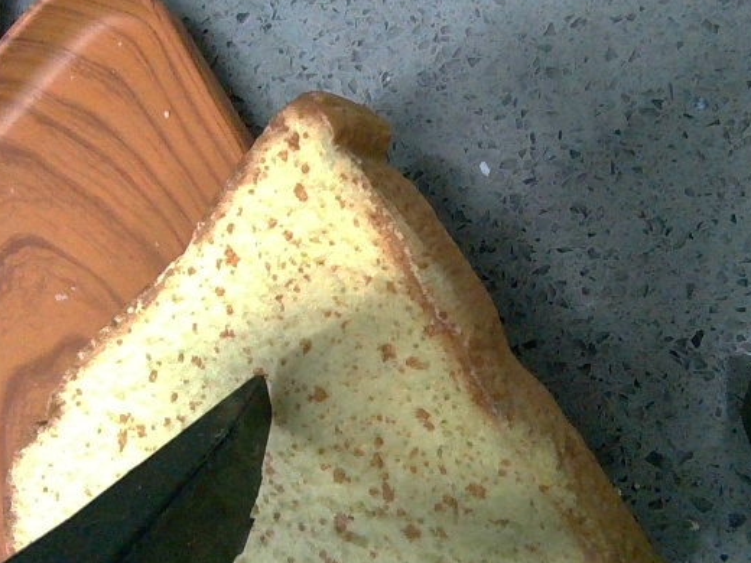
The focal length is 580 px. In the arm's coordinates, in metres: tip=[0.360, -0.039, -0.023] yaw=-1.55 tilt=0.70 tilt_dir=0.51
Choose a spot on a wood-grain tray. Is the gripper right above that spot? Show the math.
Wood-grain tray: pixel (84, 153)
Spot straight below the gripper: (492, 389)
Error right in the image ≈ -0.123 m
Error up in the image ≈ 0.055 m
Image right, in the arm's axes = (cos(yaw), sin(yaw)) = (cos(-1.55), sin(-1.55)) = (0.021, -1.000)
Image up, in the arm's axes = (-sin(yaw), cos(yaw)) = (1.000, 0.021)
Move = error right × image right + error up × image up = -0.123 × (0.021, -1.000) + 0.055 × (1.000, 0.021) = (0.052, 0.124) m
Target = tip + move = (0.360, -0.039) + (0.052, 0.124) = (0.412, 0.085) m
Length of the move = √(0.052² + 0.124²) = 0.134 m
Lined up (within 0.02 m)? 0.134 ≥ 0.02, so no
